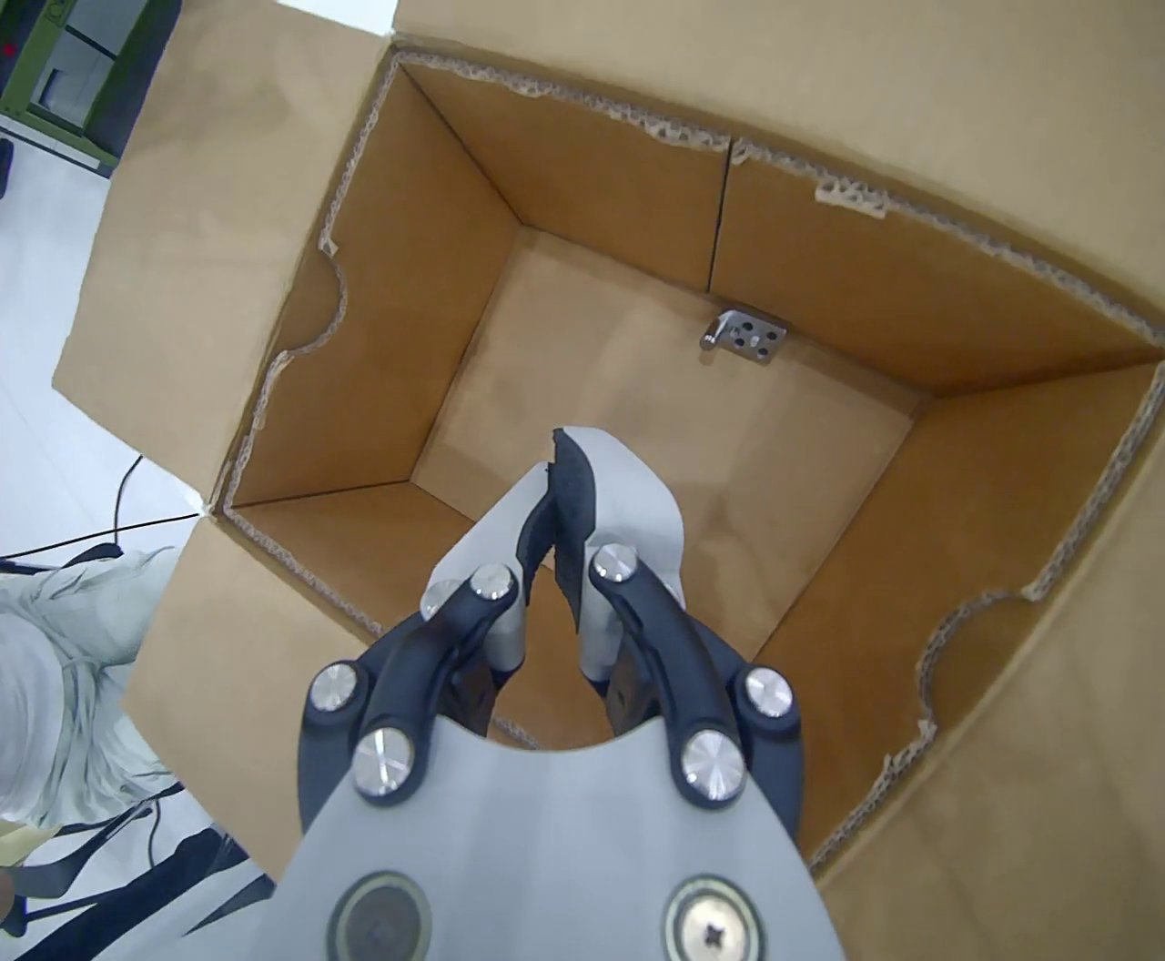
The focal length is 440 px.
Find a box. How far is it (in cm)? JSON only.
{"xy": [409, 274], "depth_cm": 25.3}
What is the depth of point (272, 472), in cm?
23.3
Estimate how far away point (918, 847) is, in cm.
11.5
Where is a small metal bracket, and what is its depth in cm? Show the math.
Location: (746, 334)
Opposite edges: (710, 326), (780, 343)
Size in pixels = √((780 − 710)² + (343 − 326)²) = 72 px
Real size ≈ 4.6 cm
Distance from the camera = focal length × real size / size in pixels = 440 × 4.6 / 72 = 28.1 cm
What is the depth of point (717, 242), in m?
0.203
